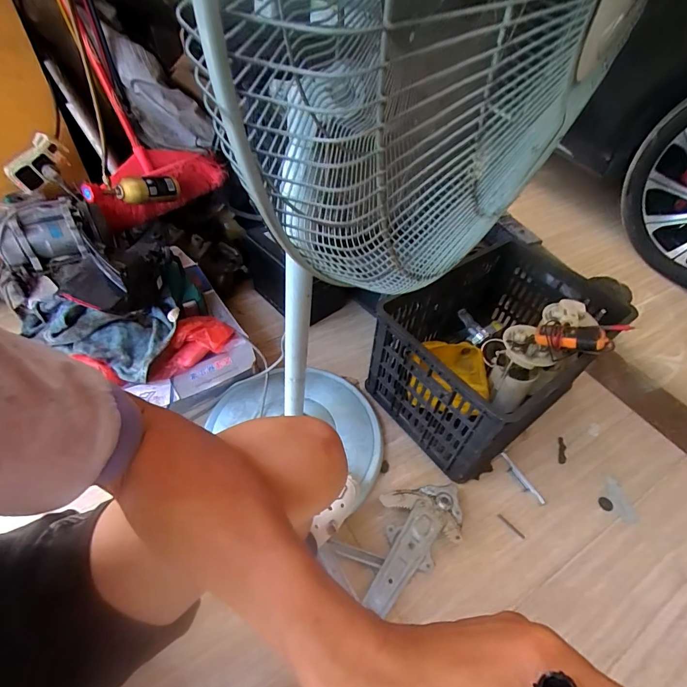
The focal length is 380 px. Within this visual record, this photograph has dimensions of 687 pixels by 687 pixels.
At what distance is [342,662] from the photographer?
0.537 ft

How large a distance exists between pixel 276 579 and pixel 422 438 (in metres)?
0.679

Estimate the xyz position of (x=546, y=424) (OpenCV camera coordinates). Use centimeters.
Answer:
(47.5, 18.9, 89.6)

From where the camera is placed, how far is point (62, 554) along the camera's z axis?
35.2 centimetres

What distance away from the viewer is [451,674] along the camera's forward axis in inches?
5.85

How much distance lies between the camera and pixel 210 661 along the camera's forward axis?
58.2cm

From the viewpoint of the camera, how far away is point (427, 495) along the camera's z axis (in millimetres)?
749

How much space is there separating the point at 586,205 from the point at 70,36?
6.078 ft

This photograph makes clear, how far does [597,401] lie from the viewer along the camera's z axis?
95.6cm

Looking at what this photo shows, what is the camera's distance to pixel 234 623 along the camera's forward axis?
0.610m

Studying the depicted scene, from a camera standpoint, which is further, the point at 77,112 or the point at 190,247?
the point at 190,247

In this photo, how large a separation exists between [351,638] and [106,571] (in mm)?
250

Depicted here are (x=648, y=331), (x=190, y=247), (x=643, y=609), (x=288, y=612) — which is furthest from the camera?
(x=648, y=331)

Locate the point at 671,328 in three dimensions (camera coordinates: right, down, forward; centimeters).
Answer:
(99.4, -4.5, 116.2)

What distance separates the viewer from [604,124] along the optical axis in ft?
4.297

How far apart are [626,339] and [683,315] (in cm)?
29.8

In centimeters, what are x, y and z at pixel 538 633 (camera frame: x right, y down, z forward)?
(7.7, 11.5, 15.3)

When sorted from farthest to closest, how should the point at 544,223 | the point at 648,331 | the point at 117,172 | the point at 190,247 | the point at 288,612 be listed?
the point at 544,223
the point at 648,331
the point at 190,247
the point at 117,172
the point at 288,612

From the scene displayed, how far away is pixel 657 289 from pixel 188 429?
1564mm

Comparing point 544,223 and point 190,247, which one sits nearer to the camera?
point 190,247

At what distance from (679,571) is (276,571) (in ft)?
2.899

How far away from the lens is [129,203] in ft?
2.802

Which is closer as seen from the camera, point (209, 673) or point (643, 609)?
point (209, 673)
